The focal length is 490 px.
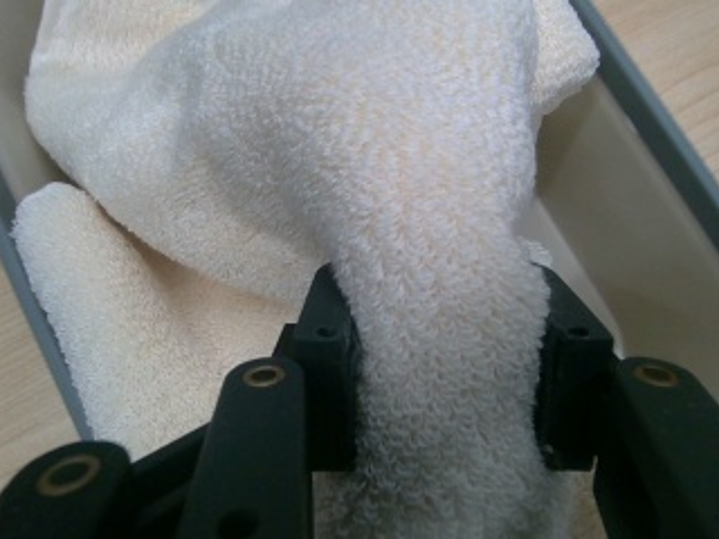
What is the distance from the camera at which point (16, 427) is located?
8.66 inches

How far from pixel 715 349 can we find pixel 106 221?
0.639 feet

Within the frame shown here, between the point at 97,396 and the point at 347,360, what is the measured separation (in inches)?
2.30

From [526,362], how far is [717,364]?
123mm

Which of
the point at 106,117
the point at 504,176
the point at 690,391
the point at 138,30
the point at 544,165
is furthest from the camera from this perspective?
the point at 544,165

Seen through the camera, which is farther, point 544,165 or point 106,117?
point 544,165

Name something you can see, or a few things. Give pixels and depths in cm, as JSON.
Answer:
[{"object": "towel", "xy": [446, 337], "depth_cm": 8.1}]

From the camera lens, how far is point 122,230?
0.137m

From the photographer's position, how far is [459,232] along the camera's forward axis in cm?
8.5

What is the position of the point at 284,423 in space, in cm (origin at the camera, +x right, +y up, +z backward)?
(-1.0, -2.0, -6.2)

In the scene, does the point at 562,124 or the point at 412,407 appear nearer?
the point at 412,407

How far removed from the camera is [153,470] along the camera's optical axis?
65 millimetres

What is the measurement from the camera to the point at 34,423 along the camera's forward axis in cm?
22.0

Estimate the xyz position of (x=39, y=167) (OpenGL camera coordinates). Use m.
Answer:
(-0.110, 0.035, -0.173)

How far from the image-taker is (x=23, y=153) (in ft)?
0.556

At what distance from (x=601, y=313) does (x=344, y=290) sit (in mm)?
174

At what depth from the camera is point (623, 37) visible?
0.251 m

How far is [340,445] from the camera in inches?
3.10
